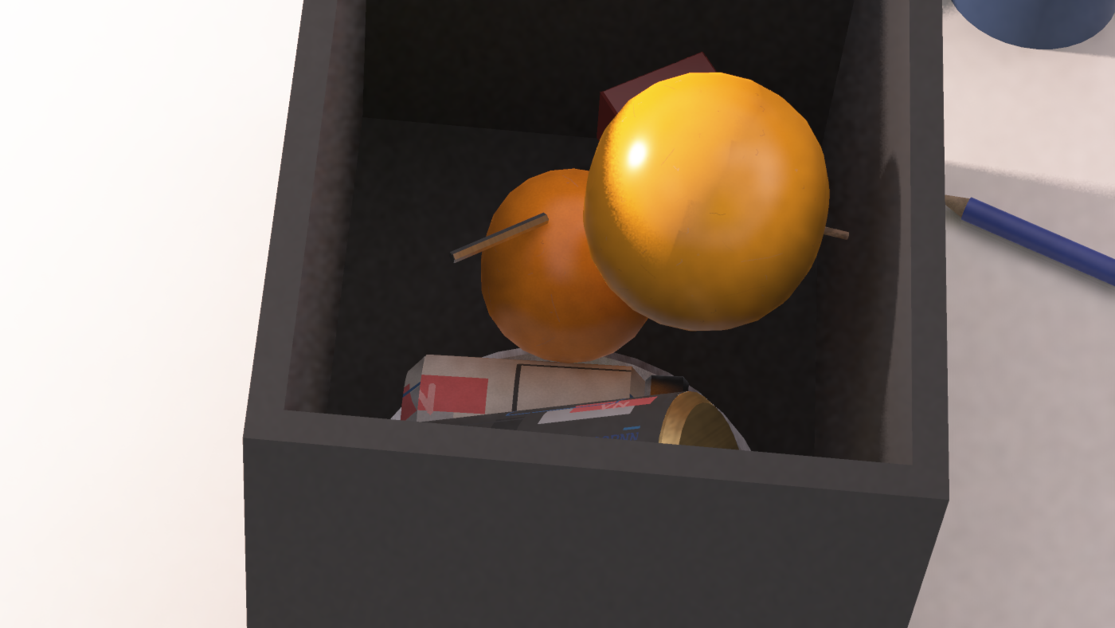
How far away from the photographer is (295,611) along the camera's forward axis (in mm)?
966

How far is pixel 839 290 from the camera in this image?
1120 millimetres

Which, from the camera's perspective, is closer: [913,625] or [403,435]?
[403,435]

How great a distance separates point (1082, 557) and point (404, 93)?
312 mm

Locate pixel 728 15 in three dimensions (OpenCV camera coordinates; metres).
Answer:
(0.063, -0.110, 1.169)

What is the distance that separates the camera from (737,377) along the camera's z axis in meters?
1.173

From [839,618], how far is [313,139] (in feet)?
0.702

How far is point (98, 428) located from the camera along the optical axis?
3.754 feet

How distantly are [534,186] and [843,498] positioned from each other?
225mm

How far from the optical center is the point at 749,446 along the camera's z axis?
1.156 meters

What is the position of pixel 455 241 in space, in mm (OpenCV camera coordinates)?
(-39, -28, 1200)

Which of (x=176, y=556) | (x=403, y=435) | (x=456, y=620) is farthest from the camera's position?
(x=176, y=556)

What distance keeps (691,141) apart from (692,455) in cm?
11.9

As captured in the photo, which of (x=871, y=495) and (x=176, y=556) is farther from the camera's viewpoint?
(x=176, y=556)

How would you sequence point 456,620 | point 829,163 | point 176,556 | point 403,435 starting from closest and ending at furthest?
point 403,435 < point 456,620 < point 176,556 < point 829,163

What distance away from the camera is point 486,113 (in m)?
1.224

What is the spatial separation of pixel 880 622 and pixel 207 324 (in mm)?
331

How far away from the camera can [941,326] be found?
0.926m

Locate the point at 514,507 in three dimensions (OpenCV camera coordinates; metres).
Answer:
(-0.012, 0.056, 0.908)

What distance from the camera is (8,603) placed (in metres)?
1.101

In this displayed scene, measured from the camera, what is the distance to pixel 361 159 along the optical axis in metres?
1.219

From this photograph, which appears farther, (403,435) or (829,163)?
(829,163)

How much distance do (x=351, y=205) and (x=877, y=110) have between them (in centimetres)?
23.9
